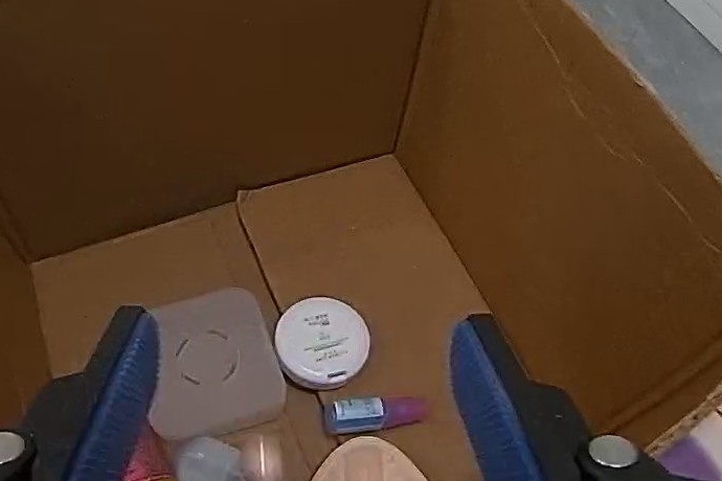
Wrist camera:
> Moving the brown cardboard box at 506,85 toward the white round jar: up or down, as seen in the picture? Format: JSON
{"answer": "down"}
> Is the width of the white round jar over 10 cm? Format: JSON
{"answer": false}
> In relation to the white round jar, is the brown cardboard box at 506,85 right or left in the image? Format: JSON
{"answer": "right"}
